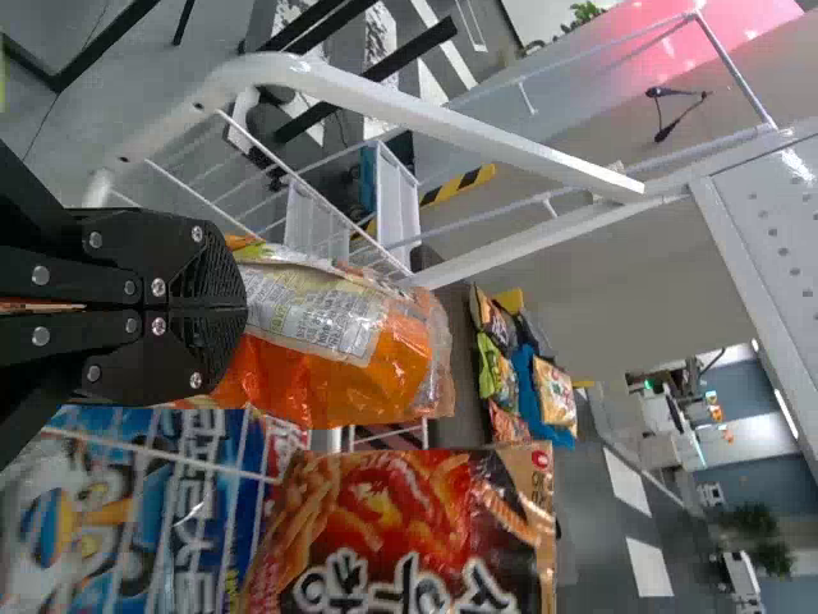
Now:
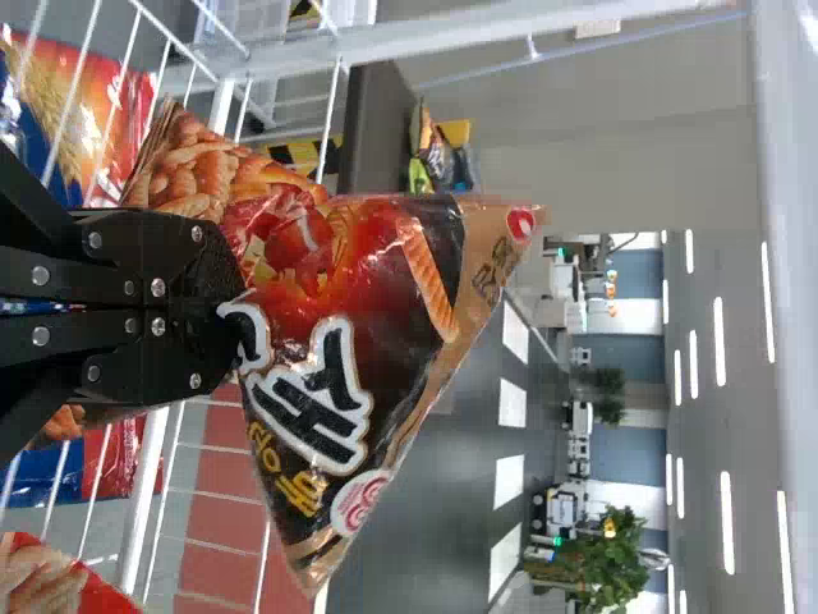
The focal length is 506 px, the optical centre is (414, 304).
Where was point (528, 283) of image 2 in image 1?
[623, 425]
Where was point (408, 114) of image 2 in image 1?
[466, 298]
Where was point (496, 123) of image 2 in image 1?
[545, 285]
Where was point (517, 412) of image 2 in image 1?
[657, 577]
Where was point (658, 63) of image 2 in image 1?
[674, 202]
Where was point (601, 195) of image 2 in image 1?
[664, 323]
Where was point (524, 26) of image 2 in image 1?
[544, 242]
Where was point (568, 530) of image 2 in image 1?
out of view
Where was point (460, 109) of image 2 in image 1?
[509, 280]
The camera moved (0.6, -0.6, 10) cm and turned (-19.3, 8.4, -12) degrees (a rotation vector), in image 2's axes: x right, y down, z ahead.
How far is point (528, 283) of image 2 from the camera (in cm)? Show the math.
Match in image 1: (623, 425)
Lens distortion: small
Without the rotation = (623, 425) rotated by (19.3, -8.4, 12) degrees = (525, 282)
Disparity in x = 525 - 528 = -3 px, too small to triangulate
Depth by eye ~ 598.4 cm
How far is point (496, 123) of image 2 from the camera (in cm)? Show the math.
Match in image 1: (545, 285)
Lens distortion: small
Without the rotation = (545, 285) rotated by (19.3, -8.4, 12) degrees = (493, 131)
Disparity in y = 131 - 123 = 8 px, too small to triangulate
Depth by eye ~ 151.5 cm
